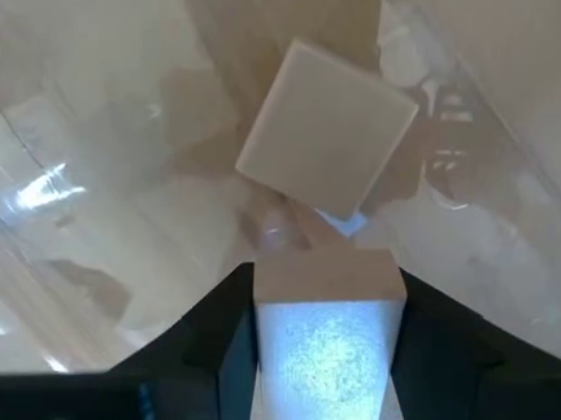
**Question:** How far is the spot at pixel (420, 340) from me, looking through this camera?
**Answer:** The camera is separated from the spot at pixel (420, 340) by 0.078 m.

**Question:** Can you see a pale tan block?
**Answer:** yes

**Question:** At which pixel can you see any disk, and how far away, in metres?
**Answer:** I can't see the disk here.

